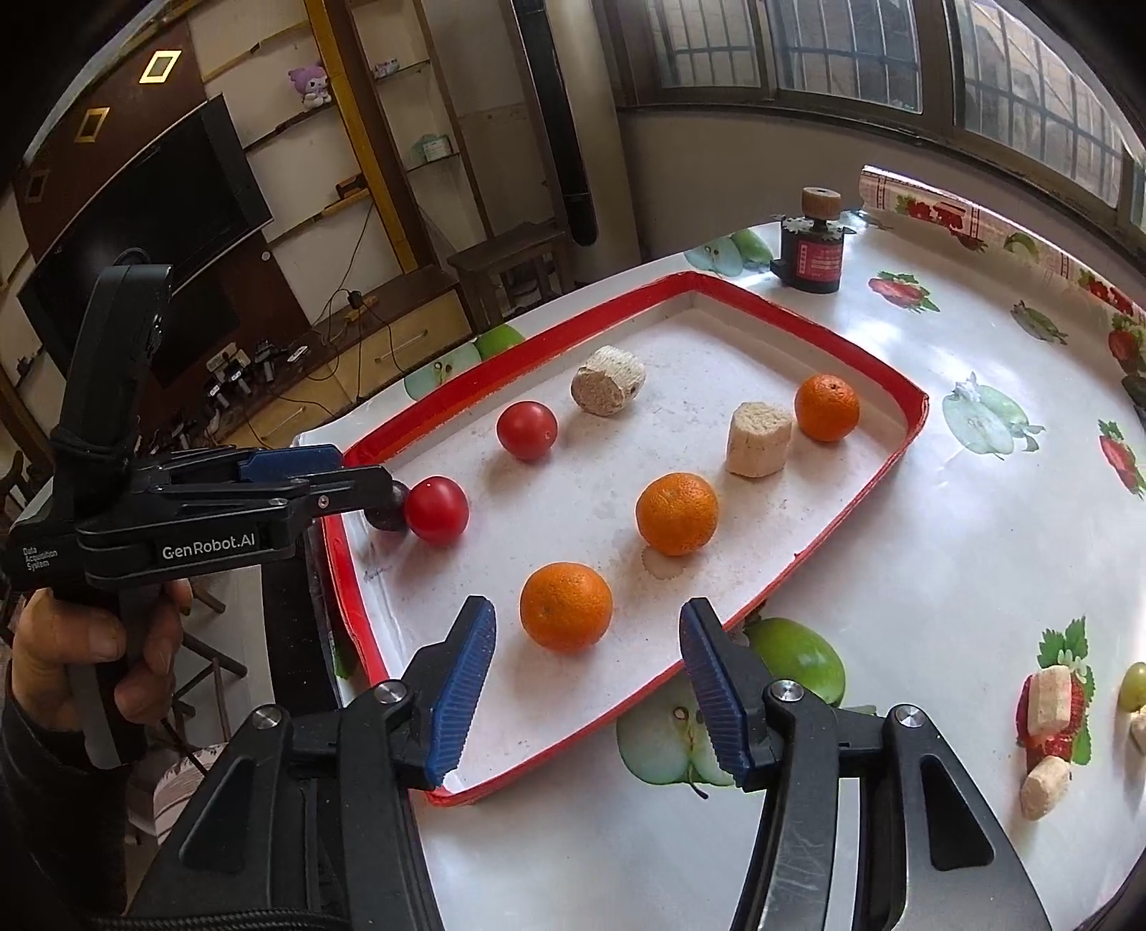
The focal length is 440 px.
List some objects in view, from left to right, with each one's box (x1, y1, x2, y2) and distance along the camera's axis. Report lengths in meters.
red and white tray: [324, 272, 928, 805]; 0.282 m
dark wooden stool: [448, 223, 573, 334]; 1.292 m
orange tangerine: [519, 562, 613, 652]; 0.153 m
beige banana piece: [571, 346, 646, 417]; 0.231 m
orange tangerine: [636, 473, 719, 556]; 0.171 m
beige banana piece: [726, 402, 794, 478]; 0.185 m
orange tangerine: [794, 375, 860, 443]; 0.195 m

